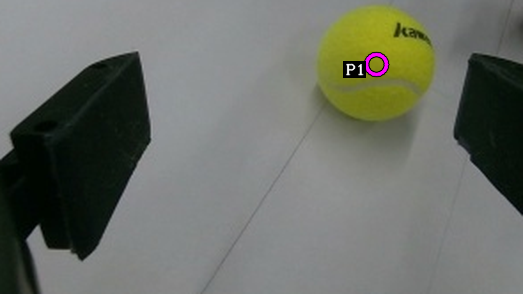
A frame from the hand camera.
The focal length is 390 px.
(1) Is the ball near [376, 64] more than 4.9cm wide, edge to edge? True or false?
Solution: True.
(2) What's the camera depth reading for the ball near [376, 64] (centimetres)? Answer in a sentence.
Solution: The depth is 19.4cm.
